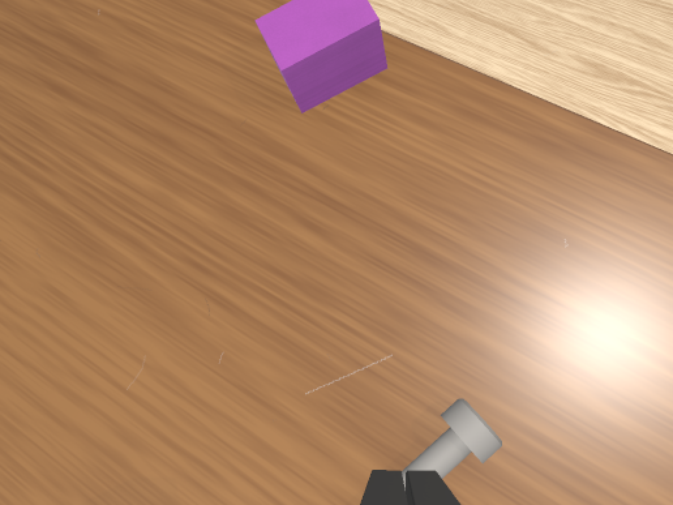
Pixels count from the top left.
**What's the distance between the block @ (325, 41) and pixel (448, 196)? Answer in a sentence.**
A straight line from the block @ (325, 41) to pixel (448, 196) would be 8.4cm long.

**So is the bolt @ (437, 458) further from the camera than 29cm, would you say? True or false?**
False

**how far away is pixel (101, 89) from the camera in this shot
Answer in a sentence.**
The z-distance from the camera to pixel (101, 89) is 30.0cm.

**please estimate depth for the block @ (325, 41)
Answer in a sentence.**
Relative to the camera, the block @ (325, 41) sits at a depth of 24.0cm.

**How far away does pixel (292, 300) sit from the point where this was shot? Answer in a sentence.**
The camera's distance to pixel (292, 300) comes out to 24.9cm.

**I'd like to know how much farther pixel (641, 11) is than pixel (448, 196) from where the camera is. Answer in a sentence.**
Pixel (641, 11) is farther from the camera than pixel (448, 196) by 66.7cm.

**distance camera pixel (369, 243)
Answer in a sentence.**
Seen from the camera, pixel (369, 243) lies at a depth of 24.9cm.

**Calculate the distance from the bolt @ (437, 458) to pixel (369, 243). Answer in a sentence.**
The real-world distance between the bolt @ (437, 458) and pixel (369, 243) is approximately 9.4cm.

